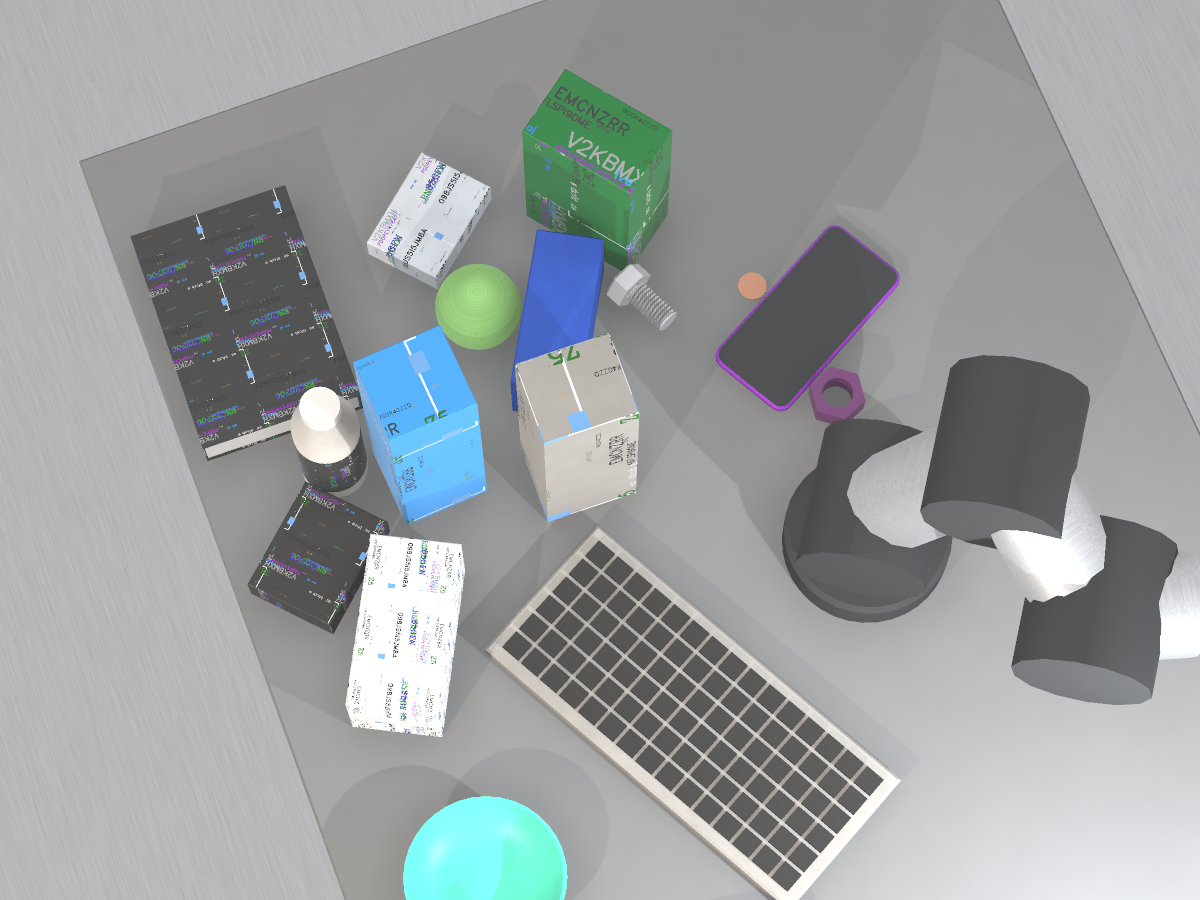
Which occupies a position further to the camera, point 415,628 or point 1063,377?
point 415,628

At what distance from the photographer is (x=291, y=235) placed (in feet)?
8.103

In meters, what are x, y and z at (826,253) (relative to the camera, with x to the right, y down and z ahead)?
(0.179, -0.155, 2.490)

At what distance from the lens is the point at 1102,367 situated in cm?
247.0

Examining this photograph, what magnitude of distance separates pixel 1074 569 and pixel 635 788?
412 millimetres

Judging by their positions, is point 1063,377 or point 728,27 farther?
point 728,27

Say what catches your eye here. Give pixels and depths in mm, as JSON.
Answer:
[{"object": "bolt", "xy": [640, 296], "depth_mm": 2463}]

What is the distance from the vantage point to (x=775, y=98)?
2.540 meters

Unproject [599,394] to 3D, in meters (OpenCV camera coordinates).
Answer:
(0.000, -0.040, 2.256)

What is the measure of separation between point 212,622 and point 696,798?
3.035 feet

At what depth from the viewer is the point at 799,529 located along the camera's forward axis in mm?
2393

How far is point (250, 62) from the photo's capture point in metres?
3.333

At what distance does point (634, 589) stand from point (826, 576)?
0.152 metres

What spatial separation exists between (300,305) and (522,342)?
184 millimetres

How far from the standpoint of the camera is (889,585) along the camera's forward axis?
2.329 m

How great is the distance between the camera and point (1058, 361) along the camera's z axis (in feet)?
8.109

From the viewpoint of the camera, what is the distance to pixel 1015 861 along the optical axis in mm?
2351

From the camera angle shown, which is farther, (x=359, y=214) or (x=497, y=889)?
(x=359, y=214)
